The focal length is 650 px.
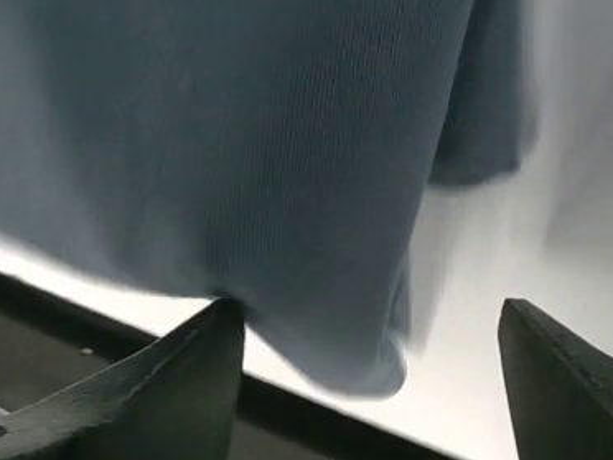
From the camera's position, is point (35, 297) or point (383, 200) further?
point (35, 297)

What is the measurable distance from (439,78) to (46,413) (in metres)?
0.121

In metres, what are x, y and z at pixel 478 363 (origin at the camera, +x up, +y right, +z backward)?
(-0.045, 0.060, -0.206)

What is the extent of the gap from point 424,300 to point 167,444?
0.391 ft

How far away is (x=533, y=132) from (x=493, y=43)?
24 millimetres

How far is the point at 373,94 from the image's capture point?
16.7 centimetres

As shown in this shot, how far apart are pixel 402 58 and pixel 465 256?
63 mm

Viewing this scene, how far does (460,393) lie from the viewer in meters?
0.219

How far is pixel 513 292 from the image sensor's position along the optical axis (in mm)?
184

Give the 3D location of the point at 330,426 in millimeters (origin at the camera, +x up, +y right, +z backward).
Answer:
(-87, 11, -273)

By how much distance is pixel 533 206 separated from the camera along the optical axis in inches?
6.51

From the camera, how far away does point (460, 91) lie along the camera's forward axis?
0.165 metres

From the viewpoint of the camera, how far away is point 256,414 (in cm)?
29.9

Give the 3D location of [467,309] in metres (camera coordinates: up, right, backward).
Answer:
(-0.025, 0.053, -0.197)

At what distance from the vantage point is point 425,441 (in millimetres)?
244

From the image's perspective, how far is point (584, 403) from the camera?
87 millimetres

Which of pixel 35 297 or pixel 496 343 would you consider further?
pixel 35 297

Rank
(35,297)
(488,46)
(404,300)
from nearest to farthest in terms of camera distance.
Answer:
1. (488,46)
2. (404,300)
3. (35,297)

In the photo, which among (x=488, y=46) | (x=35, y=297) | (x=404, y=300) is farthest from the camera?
(x=35, y=297)

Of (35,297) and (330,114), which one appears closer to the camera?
(330,114)

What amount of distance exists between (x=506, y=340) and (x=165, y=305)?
0.647 feet

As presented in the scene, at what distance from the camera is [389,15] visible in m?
0.155

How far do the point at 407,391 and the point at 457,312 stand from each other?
0.051 metres
